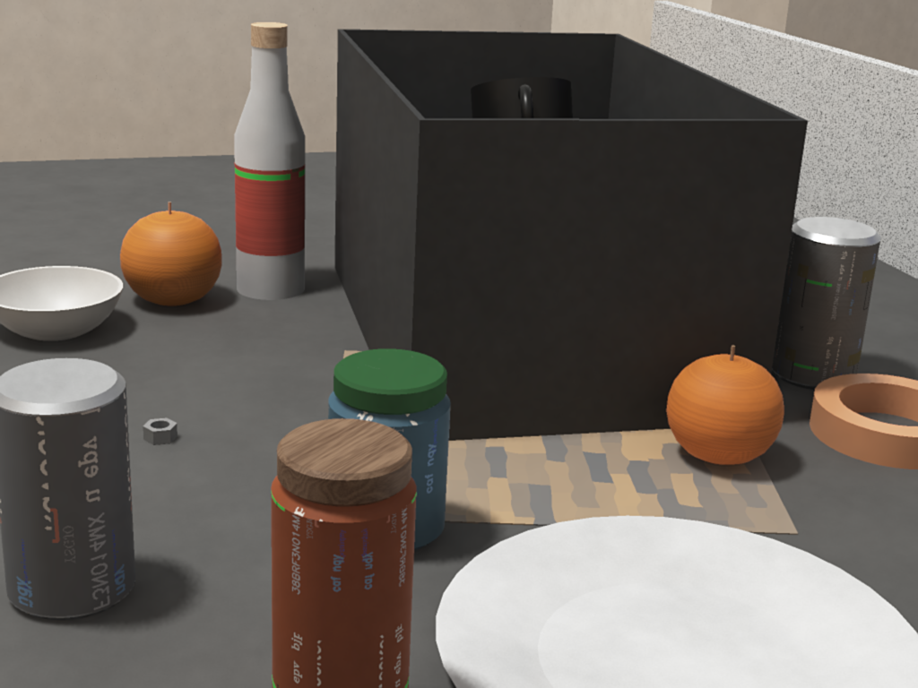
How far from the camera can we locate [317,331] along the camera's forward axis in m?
1.072

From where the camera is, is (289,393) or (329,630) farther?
(289,393)

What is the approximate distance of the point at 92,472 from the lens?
645 mm

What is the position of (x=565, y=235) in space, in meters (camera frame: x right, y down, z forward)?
(0.069, -0.071, 0.851)

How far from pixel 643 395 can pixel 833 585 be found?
0.233m

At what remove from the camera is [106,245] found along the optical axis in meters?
1.260

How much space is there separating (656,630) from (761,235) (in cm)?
31.7

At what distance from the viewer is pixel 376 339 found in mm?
995

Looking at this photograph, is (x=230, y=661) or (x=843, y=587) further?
(x=843, y=587)

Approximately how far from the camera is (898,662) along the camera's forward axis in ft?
2.120

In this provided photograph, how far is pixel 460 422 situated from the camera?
88.5 cm

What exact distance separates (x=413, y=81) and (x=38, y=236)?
405mm

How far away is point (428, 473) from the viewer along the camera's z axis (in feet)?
2.391

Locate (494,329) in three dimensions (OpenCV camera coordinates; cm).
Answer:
(2.3, -1.0, 86.5)

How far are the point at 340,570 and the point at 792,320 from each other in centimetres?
56.1

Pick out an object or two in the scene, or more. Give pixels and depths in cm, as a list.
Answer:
- jar (342, 556): 53.4 cm
- bottle (270, 176): 109.6 cm

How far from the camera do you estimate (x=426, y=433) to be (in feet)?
2.355

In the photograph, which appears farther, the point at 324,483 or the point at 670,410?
the point at 670,410
